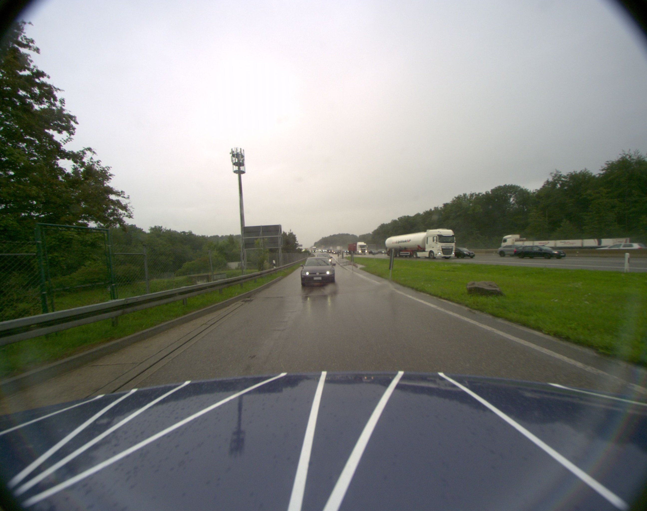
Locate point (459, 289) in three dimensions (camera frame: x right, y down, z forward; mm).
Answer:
(5370, 1243, 9086)

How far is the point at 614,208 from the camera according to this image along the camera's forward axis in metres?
67.2

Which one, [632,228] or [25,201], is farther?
[632,228]

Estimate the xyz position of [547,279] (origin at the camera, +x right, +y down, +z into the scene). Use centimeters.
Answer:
(1148, 110, 1170)

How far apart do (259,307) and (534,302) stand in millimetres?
8375

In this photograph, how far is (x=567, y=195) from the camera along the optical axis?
78003 mm

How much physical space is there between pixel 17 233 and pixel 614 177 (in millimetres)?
111817

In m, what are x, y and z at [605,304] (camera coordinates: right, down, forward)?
(7.34, 1.22, 5.94)

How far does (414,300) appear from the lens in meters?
7.64

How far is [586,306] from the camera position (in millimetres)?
6006

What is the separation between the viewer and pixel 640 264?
16.1 m

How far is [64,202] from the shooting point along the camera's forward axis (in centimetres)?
584

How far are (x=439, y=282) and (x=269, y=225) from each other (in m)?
19.9

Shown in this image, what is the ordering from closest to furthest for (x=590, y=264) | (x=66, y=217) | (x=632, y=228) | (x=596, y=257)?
(x=66, y=217) → (x=590, y=264) → (x=596, y=257) → (x=632, y=228)

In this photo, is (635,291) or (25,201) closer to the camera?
(25,201)

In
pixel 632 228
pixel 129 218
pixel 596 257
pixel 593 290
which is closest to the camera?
pixel 129 218

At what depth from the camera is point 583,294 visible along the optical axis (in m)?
7.59

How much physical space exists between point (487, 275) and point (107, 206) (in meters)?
18.6

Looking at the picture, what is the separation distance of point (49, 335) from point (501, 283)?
13.8 m

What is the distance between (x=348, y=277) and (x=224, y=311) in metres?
10.0

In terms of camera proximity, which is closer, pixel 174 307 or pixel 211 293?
pixel 174 307

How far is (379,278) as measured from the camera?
48.0ft

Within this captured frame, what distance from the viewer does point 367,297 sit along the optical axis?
8.63m
